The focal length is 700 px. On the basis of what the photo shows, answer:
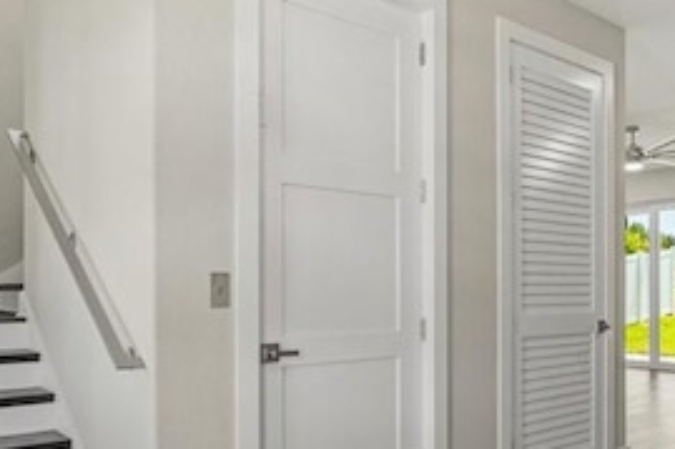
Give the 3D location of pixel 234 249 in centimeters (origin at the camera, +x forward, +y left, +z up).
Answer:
(265, 37, -10)

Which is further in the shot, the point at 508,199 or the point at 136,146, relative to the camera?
the point at 508,199

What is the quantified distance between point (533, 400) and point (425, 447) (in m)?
0.84

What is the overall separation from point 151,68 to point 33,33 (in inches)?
56.8

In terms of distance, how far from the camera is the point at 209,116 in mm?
2634

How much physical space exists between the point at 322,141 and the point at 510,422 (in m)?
1.76

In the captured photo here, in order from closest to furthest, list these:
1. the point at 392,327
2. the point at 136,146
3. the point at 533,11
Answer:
1. the point at 136,146
2. the point at 392,327
3. the point at 533,11

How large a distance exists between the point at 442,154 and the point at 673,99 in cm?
390

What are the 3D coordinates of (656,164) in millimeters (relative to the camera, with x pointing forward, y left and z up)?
(9333, -4345, 802)

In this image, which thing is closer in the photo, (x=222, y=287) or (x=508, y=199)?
(x=222, y=287)

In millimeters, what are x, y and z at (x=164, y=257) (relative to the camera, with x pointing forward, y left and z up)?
(2490, 591, -121)

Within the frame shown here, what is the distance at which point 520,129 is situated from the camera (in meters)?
3.75

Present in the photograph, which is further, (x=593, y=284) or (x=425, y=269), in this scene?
(x=593, y=284)

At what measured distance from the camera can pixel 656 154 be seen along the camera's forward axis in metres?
7.70

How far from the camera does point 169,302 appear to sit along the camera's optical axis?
249 centimetres

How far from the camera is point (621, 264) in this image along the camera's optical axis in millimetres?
4344

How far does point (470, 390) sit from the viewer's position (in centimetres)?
338

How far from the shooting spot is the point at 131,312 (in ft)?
8.43

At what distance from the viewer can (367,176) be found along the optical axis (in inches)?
122

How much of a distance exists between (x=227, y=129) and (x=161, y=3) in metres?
0.47

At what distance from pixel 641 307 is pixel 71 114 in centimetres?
878

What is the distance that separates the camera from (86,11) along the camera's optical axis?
3071mm

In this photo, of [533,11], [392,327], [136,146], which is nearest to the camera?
[136,146]
